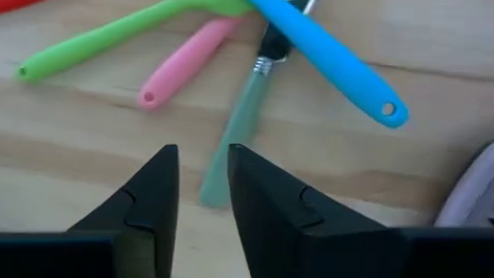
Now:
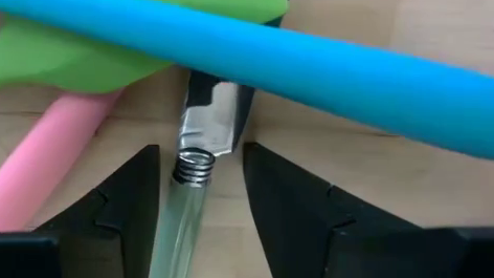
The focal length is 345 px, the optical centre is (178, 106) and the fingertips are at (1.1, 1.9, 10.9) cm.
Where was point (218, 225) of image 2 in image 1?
[273, 116]
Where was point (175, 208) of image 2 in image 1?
[251, 86]
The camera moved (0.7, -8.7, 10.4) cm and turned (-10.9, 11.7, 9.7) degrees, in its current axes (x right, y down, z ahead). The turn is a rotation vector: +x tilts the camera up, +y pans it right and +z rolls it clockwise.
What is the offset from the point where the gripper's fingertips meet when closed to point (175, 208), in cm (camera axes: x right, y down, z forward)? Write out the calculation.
Match in image 1: (251, 86)
Lens distortion: small
With the camera's turn undone = (251, 86) rotated by (10.9, -11.7, -9.7) degrees = (171, 13)
Parallax in y = 13 - 208 = -195 px
Pixels from centre = 13 - 106 = -93 px
Depth = (focal length * move down - pixels from centre * move ahead) / parallax = (345 * (-8.7) - (-93) * 10.4) / (-195) = (-3001.5 - (-967.2)) / (-195) = -2034.3 / (-195) = 10.4 cm
Right of the camera = (x - centre x) * depth / focal length = (175 - 178) * 10.4 / 345 = -0.1 cm
Down from the camera = (y - centre y) * depth / focal length = (208 - 106) * 10.4 / 345 = 3.1 cm
Offset = (right, down, depth) - fingertips = (-0.1, 3.1, 10.4) - (1.1, 1.9, 10.9) = (-1.2, 1.2, -0.5) cm
Between the fingers? yes
